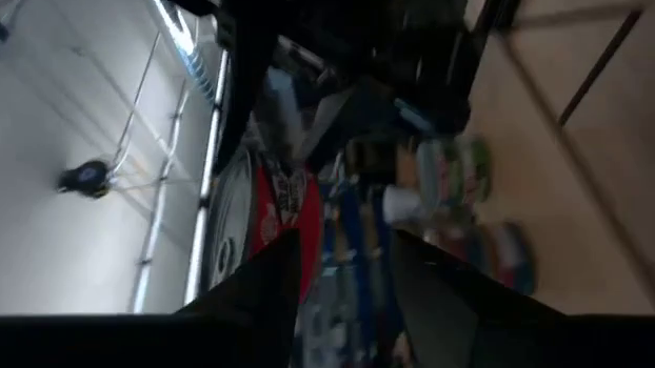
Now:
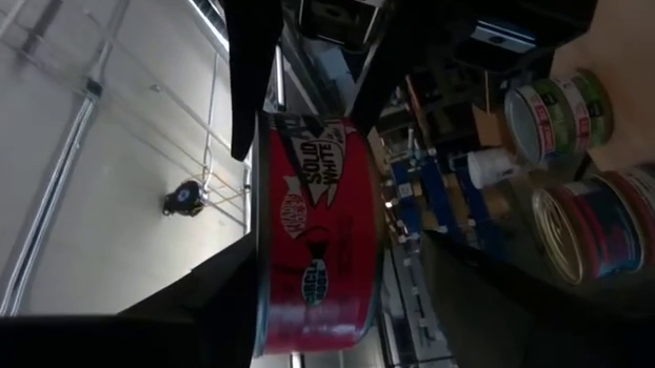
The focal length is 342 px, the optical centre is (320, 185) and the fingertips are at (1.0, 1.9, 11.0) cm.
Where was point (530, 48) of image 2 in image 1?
[431, 129]
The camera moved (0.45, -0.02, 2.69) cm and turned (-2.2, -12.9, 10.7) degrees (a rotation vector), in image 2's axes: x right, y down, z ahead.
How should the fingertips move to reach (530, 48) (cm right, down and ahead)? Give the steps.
Same point in image 1: (431, 129)
Lens distortion: small, but the parallax is too slight for a reliable depth
Depth by eye ≈ 13.4 cm
Right of the camera = (x - centre x) * depth / focal length = (530 - 320) * 13.4 / 342 = 8.2 cm
Down from the camera = (y - centre y) * depth / focal length = (48 - 185) * 13.4 / 342 = -5.4 cm
Offset = (right, down, depth) - fingertips = (8.2, -5.4, 13.4) - (1.0, 1.9, 11.0) = (7.2, -7.3, 2.4) cm
Would the fingertips close on that exact spot? no
